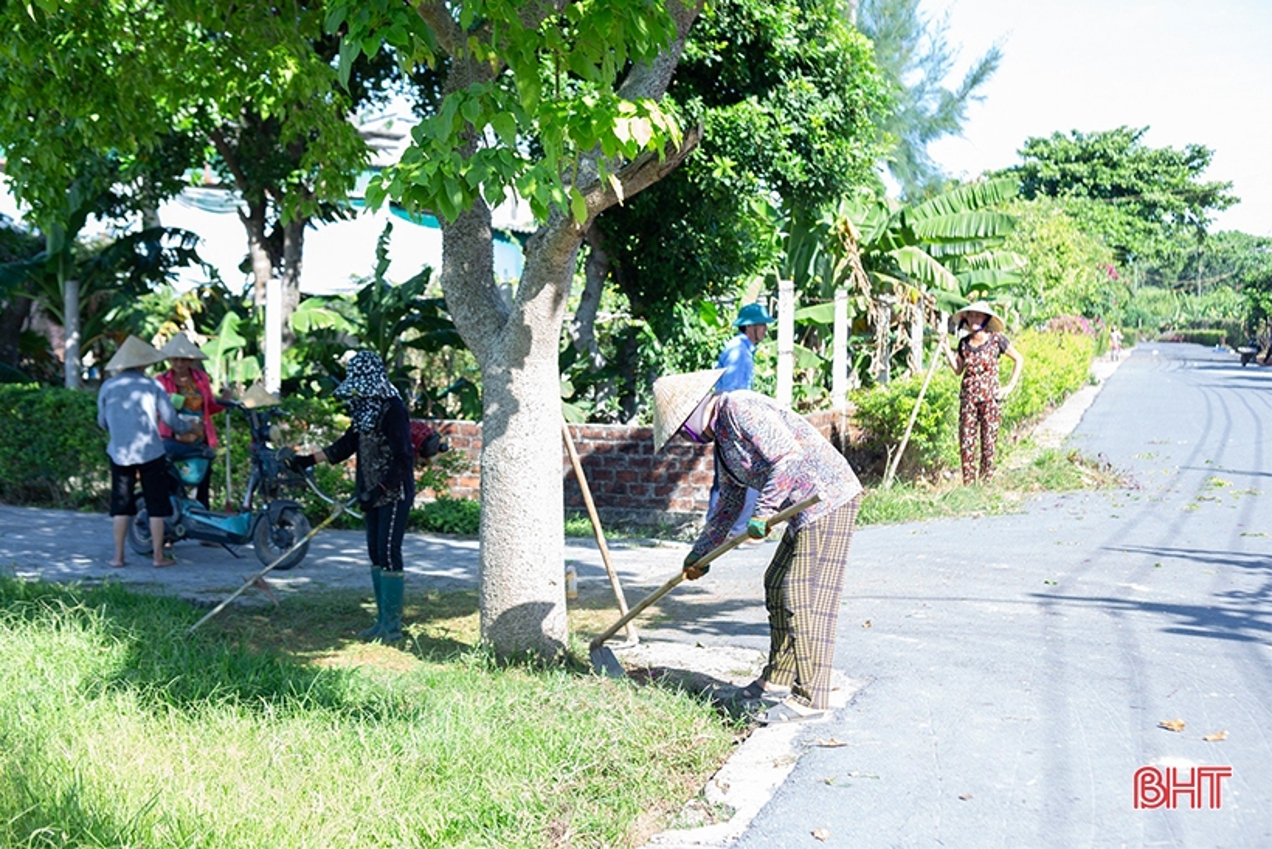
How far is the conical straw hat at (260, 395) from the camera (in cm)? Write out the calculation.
Endpoints: (241, 399), (279, 399)
Actual span ≈ 28.6 cm
Span in the image = 279 - 241 = 38 px
Focal length ≈ 1280 px
Distance = focal length · actual span / span in the image = 1280 · 28.6 / 38 = 963.4 cm
